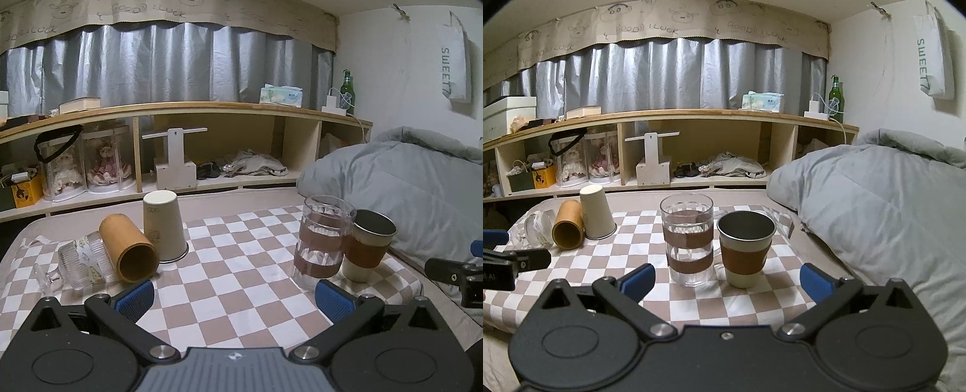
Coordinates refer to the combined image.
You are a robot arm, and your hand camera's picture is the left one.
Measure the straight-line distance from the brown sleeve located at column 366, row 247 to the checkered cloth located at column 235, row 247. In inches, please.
9 inches.
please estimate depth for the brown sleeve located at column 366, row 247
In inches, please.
13 inches.
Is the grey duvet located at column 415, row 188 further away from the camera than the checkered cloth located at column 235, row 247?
Yes.
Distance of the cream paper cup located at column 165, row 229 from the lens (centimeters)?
38 centimeters.
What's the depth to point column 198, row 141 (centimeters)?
103 centimeters.
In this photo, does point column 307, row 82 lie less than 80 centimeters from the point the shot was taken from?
No.
